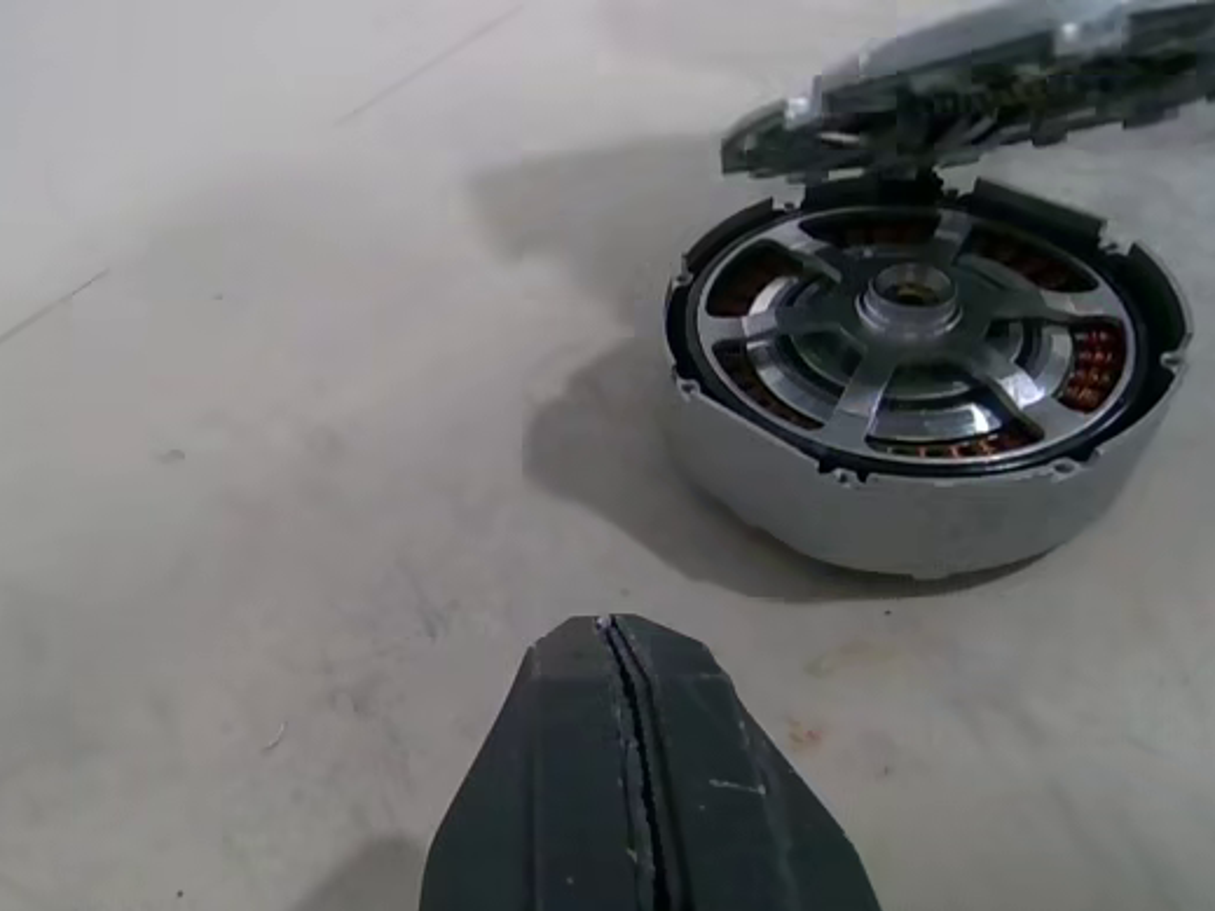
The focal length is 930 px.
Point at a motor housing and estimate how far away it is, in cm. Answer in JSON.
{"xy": [874, 478], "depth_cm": 14.9}
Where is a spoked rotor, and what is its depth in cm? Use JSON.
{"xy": [893, 331], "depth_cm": 16.8}
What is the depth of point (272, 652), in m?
0.181
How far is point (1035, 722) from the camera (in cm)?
15.1
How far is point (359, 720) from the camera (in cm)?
16.9
